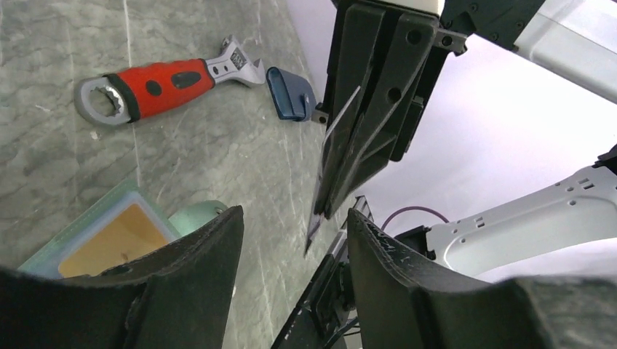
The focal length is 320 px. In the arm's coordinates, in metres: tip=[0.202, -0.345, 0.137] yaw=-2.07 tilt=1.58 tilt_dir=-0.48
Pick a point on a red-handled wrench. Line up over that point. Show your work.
Red-handled wrench: pixel (148, 90)
Spot straight below the gripper: (125, 263)
Error right in the image ≈ -0.046 m (measured in the arm's xy plane; from this camera angle, the point appears right of the landing spot)
Error up in the image ≈ 0.112 m
Image right, in the arm's axes = (cos(yaw), sin(yaw)) = (cos(-2.07), sin(-2.07)) = (-0.479, -0.878)
Image up, in the arm's axes = (-sin(yaw), cos(yaw)) = (0.878, -0.479)
Move = error right × image right + error up × image up = -0.046 × (-0.479, -0.878) + 0.112 × (0.878, -0.479) = (0.120, -0.013) m
Target = tip + move = (0.202, -0.345) + (0.120, -0.013) = (0.322, -0.358) m
Length of the move = √(0.120² + (-0.013)²) = 0.121 m
Lined up before moving (within 0.02 m)? 0.121 ≥ 0.02, so no
